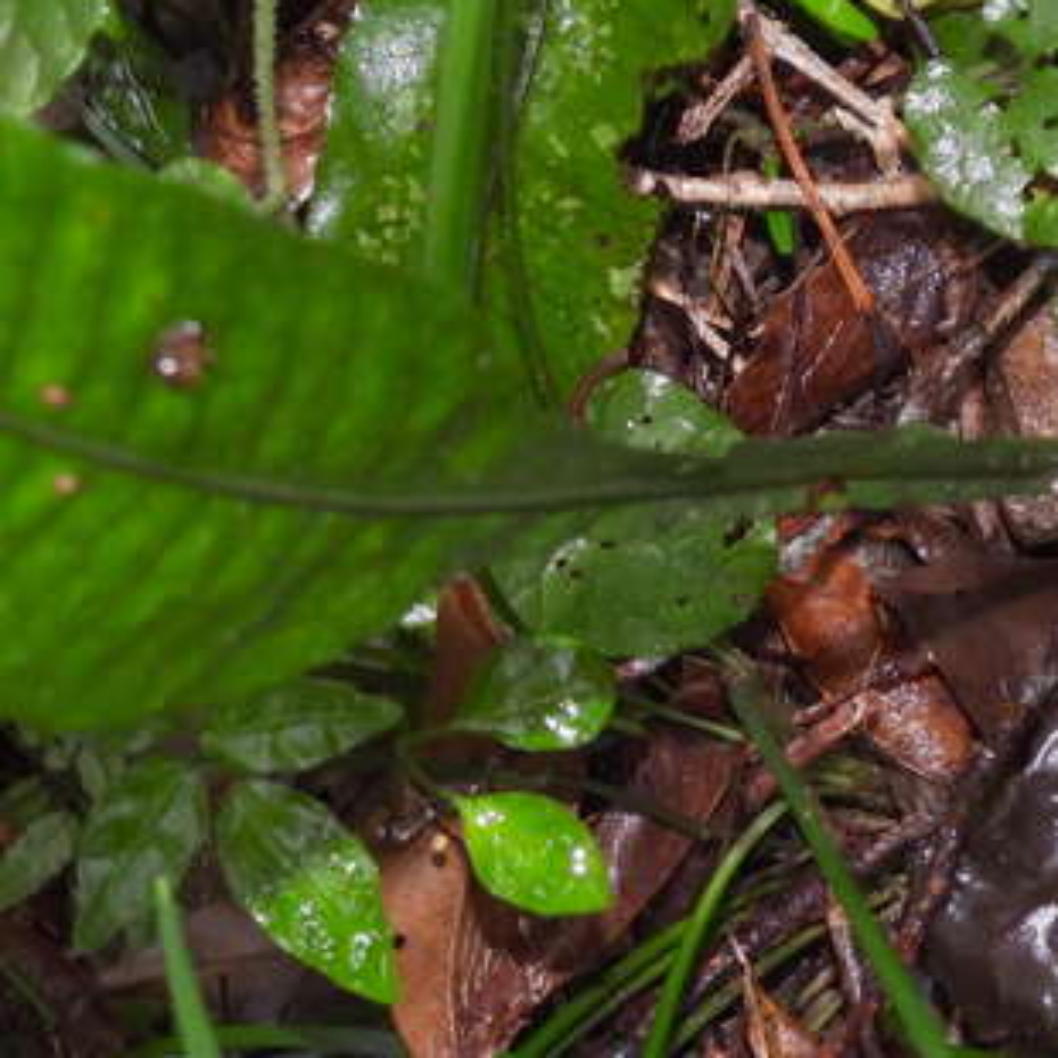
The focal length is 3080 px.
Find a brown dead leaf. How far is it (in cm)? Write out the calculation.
Pixel: (841, 336)
Edges: (738, 424), (943, 240)
Size in the image = sqrt((943 - 738)**2 + (424 - 240)**2) = 275 px
Real size ~ 5.0 cm
Distance from the camera = focal length * real size / size in the image = 3080 * 5.0 / 275 = 56.0 cm
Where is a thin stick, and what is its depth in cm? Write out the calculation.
Pixel: (783, 192)
Edges: (629, 182), (936, 196)
Size in the image = sqrt((936 - 629)**2 + (196 - 182)**2) = 307 px
Real size ~ 5.6 cm
Distance from the camera = focal length * real size / size in the image = 3080 * 5.6 / 307 = 56.2 cm
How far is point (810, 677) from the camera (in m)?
0.550
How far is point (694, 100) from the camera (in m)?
0.566
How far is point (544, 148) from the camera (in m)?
0.535
